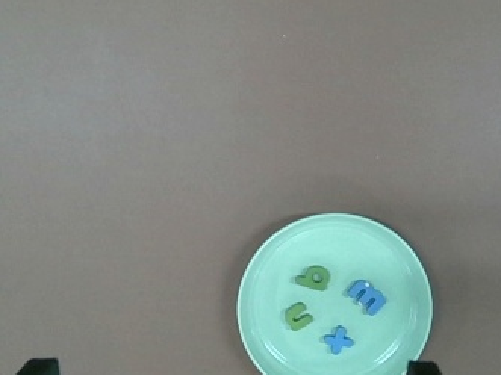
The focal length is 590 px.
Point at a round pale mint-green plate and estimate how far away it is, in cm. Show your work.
Location: (388, 324)
Opposite edges: (238, 309), (432, 309)
Size in the image = 432 - 238 = 194 px
Physical size ~ 19.9 cm
Depth = focal length * physical size / size in the image = 590 * 19.9 / 194 = 60.5 cm
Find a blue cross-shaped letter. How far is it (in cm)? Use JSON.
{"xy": [336, 340], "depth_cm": 61.9}
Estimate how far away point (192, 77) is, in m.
0.618
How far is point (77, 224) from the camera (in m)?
0.622
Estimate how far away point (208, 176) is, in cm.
62.2
